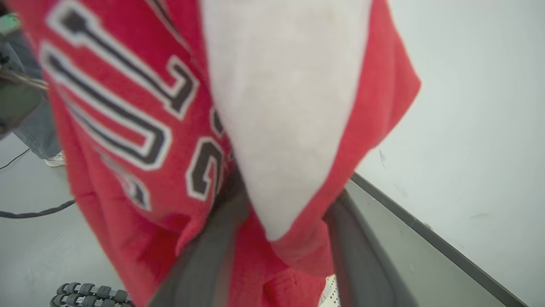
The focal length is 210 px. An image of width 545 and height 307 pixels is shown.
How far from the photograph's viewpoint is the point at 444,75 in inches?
17.01

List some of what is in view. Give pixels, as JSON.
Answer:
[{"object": "red jersey", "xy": [97, 200]}]
